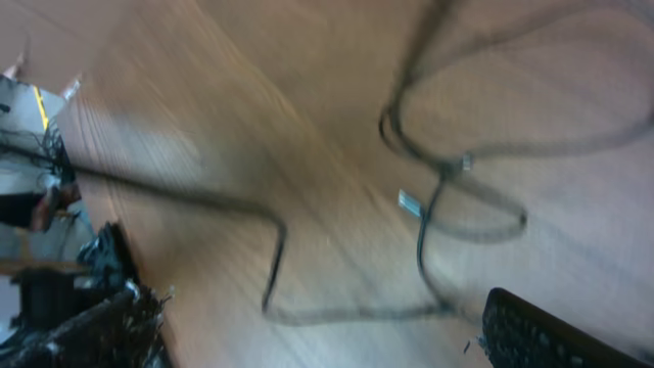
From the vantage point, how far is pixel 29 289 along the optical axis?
359 mm

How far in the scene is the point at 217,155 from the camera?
51.0 centimetres

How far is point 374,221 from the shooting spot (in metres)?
0.375

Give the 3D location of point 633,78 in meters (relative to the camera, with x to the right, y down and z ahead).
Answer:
(0.278, -0.094, 0.296)

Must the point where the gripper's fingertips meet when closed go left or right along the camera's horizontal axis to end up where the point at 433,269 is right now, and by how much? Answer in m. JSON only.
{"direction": "right", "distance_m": 0.112}

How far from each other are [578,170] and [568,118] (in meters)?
0.051

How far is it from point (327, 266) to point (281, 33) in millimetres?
352

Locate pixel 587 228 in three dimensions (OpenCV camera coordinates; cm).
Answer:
(23.0, 4.0, 28.7)

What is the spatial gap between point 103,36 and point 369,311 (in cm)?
82.5

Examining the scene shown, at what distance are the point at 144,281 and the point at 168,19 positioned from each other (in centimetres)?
49.9

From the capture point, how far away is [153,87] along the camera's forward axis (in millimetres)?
626

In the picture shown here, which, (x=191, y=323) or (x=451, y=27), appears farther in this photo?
(x=191, y=323)

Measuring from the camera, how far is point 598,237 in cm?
28.2

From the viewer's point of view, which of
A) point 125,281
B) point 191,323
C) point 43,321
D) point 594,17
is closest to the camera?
point 594,17

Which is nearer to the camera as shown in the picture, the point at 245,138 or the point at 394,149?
the point at 394,149

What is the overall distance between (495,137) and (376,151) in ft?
0.413

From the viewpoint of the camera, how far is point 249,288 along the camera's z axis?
432 millimetres

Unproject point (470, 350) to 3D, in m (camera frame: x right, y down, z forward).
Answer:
(0.137, 0.156, 0.307)

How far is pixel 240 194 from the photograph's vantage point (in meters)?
0.472

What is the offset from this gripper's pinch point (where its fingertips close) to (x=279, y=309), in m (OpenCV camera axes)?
(-0.054, 0.120, 0.311)

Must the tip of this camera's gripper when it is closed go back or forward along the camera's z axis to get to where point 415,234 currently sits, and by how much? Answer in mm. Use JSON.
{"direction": "forward", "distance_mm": 257}

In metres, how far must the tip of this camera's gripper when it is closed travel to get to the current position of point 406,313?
0.277

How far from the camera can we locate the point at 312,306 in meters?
0.387

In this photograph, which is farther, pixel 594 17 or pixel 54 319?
pixel 54 319

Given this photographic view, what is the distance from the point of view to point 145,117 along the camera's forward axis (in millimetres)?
618

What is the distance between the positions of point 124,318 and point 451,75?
0.382 meters

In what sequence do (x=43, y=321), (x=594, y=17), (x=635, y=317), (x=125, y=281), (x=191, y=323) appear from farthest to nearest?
(x=125, y=281) → (x=191, y=323) → (x=43, y=321) → (x=594, y=17) → (x=635, y=317)
